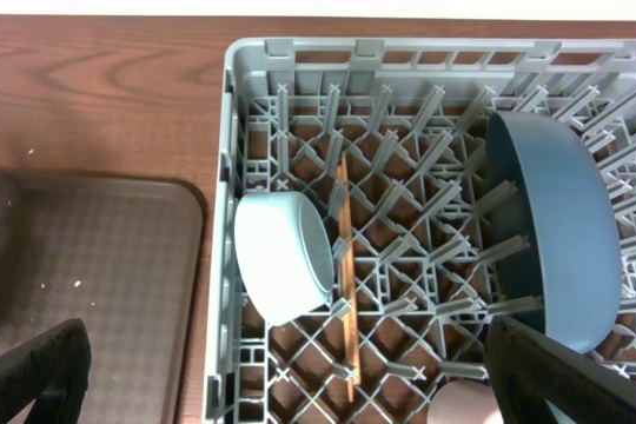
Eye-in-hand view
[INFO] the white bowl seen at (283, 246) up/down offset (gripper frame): Down: 77 mm.
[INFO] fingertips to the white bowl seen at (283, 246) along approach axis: 184 mm.
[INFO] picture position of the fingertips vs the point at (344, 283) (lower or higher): Lower.
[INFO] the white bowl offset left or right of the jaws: Left: 7 mm.
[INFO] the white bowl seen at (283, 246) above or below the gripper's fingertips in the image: Above.
